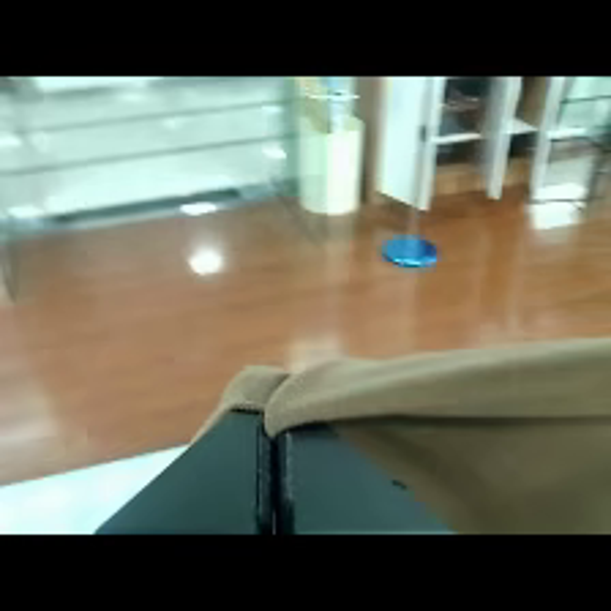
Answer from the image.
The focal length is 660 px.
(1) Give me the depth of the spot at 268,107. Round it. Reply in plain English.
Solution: 2.3 metres from the camera.
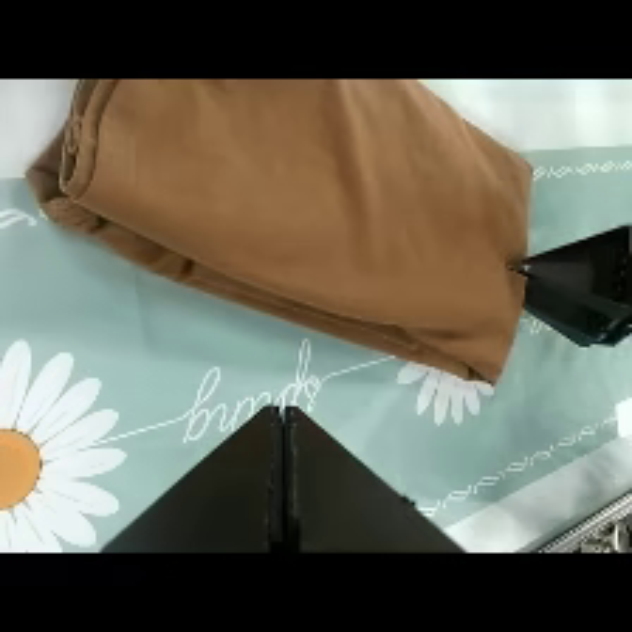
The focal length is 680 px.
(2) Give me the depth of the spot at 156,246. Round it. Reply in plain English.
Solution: 0.4 metres from the camera.
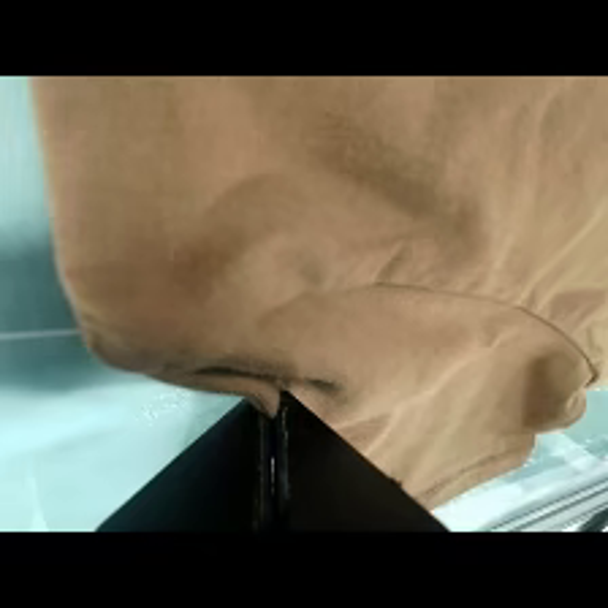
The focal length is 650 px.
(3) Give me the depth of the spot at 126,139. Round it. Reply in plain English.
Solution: 0.1 metres from the camera.
